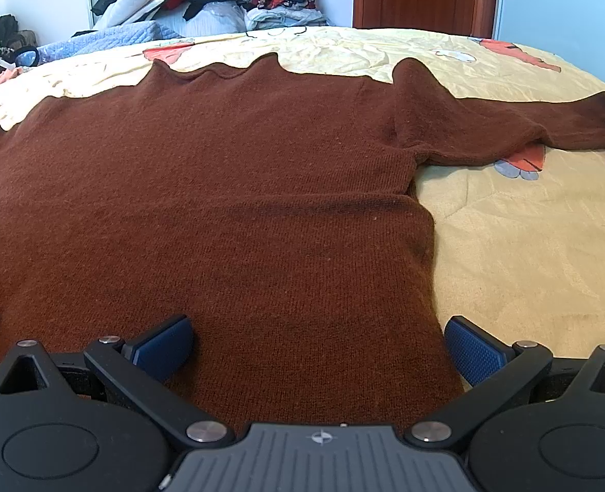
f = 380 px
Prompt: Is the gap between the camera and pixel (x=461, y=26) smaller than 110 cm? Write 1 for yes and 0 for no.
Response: 0

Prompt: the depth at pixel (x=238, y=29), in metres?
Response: ~1.716 m

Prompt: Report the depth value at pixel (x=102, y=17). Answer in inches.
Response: ~67.8 in

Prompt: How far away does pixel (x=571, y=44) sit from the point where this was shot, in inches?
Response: ~30.3 in

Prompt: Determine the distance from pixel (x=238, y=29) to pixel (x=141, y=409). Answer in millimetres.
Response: ~2024 mm

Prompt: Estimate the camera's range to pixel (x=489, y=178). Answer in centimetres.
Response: ~23.3 cm

